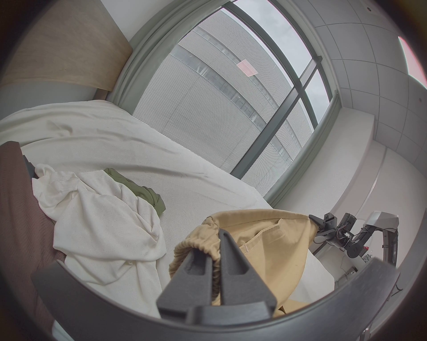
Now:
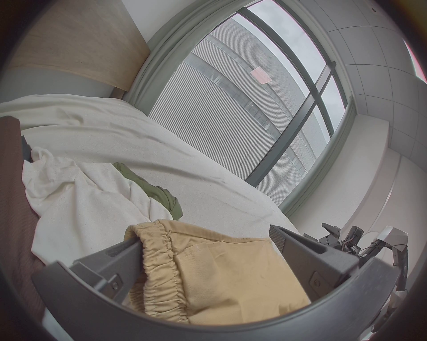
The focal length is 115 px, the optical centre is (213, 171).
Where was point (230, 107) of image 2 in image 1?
[215, 101]
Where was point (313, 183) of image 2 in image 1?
[299, 172]
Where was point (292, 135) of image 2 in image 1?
[277, 126]
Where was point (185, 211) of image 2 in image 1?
[167, 205]
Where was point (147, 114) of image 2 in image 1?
[131, 113]
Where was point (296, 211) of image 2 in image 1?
[281, 200]
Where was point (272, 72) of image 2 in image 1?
[258, 65]
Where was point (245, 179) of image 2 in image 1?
[231, 171]
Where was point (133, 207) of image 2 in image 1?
[124, 205]
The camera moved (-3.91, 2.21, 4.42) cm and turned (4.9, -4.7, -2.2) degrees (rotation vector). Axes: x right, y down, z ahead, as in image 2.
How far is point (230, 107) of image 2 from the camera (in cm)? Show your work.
Same point in image 1: (215, 101)
Lens distortion: too large to triangulate
Estimated depth ≈ 104.8 cm
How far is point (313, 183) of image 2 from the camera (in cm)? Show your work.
Same point in image 1: (299, 172)
Lens distortion: too large to triangulate
Estimated depth ≈ 147.8 cm
